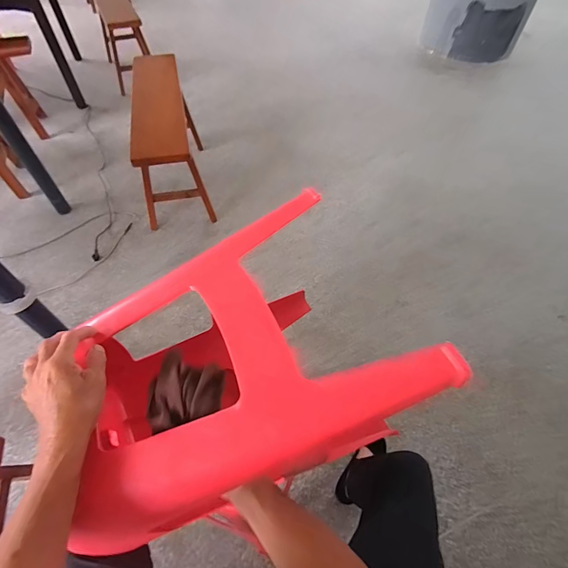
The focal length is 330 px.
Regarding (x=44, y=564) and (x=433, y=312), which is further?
(x=433, y=312)

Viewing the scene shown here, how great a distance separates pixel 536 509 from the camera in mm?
1029

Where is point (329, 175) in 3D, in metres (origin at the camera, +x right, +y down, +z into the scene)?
(0.284, -0.671, 2.046)

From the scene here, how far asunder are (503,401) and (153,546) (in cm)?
126.4

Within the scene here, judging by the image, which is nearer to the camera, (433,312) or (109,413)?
(109,413)

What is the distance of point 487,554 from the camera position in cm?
96.1

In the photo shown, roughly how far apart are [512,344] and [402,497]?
40.93 inches

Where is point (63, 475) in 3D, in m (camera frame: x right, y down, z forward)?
(-0.215, 0.187, 0.322)

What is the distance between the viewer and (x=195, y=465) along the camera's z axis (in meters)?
0.353

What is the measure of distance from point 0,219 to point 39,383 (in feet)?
5.972

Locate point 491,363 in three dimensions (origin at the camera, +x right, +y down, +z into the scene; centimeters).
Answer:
(81.6, 31.1, 129.7)

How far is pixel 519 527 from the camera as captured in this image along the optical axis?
1.002 meters

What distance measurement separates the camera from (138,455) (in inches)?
13.89

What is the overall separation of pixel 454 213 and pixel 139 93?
1.791 m

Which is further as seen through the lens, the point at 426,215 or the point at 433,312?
the point at 426,215

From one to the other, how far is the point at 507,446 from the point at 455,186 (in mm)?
1543

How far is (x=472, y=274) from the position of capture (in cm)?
155.8

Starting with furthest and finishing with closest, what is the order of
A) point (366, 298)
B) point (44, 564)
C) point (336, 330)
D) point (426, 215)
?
1. point (426, 215)
2. point (366, 298)
3. point (336, 330)
4. point (44, 564)

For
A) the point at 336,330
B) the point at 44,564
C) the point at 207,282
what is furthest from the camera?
the point at 336,330

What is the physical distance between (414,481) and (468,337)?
0.924m

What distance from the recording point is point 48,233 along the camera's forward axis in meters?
1.681

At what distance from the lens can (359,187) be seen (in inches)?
79.31

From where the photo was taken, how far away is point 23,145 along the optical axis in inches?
57.54
